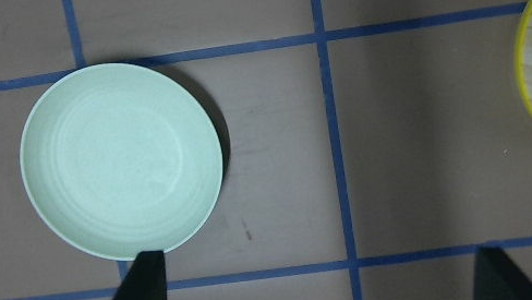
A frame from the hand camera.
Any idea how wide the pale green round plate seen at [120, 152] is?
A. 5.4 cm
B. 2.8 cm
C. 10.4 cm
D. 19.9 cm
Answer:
D
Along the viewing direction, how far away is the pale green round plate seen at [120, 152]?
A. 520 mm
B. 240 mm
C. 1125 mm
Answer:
A
